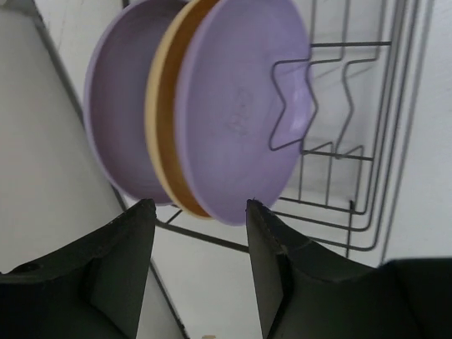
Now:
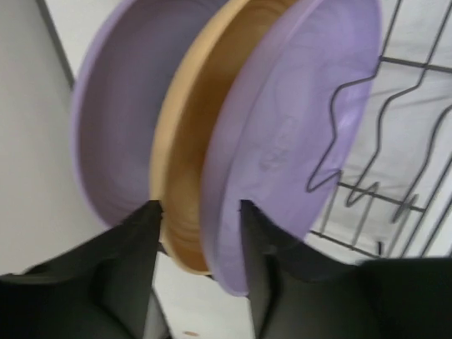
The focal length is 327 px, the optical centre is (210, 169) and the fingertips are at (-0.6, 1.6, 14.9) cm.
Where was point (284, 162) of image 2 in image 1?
[247, 127]
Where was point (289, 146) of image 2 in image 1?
[249, 113]
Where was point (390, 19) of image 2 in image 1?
[310, 17]
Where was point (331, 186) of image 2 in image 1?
[296, 156]
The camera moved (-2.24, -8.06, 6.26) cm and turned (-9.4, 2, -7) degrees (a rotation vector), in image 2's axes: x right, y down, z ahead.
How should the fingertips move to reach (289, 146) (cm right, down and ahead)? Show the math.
Match in image 1: (249, 113)
Lens distortion: small
Corrected for the turn = (249, 113) rotated by (9.4, -2, 7) degrees = (249, 61)
Parallax in y = 61 - 146 = -85 px
Pixels from centre = 61 - 169 = -108 px
Depth = (focal length × move down - pixels from centre × move ahead) / parallax = (327 × (-8.06) - (-108) × 6.26) / (-85) = (-2635.62 - (-676.08)) / (-85) = -1959.54 / (-85) = 23.1 cm
Right of the camera = (x - centre x) × depth / focal length = (289 - 210) × 23.1 / 327 = 5.6 cm
Down from the camera = (y - centre y) × depth / focal length = (146 - 169) × 23.1 / 327 = -1.6 cm
Offset = (right, down, depth) - fingertips = (5.6, -1.6, 23.1) - (-0.6, 1.6, 14.9) = (6.2, -3.2, 8.2) cm
If I closed now, would that point be between the fingertips? no
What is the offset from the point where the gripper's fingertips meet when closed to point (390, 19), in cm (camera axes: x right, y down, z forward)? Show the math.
Match in image 1: (310, 17)
Lens distortion: small
Corrected for the turn = (310, 17) rotated by (9.4, -2, 7) degrees = (329, -37)
Parallax in x = 329 - 390 = -61 px
Pixels from centre = 329 - 210 = 119 px
Depth = (focal length × move right - pixels from centre × move ahead) / parallax = (327 × (-2.24) - 119 × 6.26) / (-61) = (-732.48 - 744.94) / (-61) = -1477.42 / (-61) = 24.2 cm
Right of the camera ≈ 13.4 cm
Down from the camera ≈ -11.3 cm
Offset = (right, down, depth) - fingertips = (13.4, -11.3, 24.2) - (-0.6, 1.6, 14.9) = (14.0, -12.9, 9.3) cm
If I closed now, would that point be between the fingertips? no
